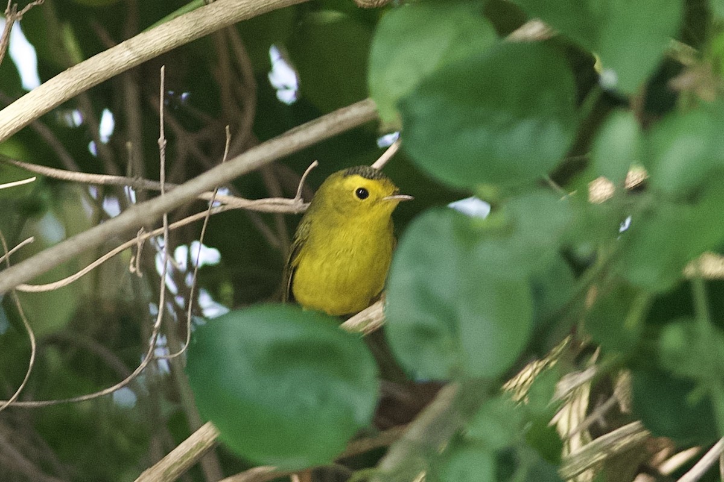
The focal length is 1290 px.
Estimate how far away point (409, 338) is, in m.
0.416
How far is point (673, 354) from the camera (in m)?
0.414
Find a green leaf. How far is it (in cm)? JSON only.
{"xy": [282, 384], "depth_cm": 43.4}
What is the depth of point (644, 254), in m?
0.404
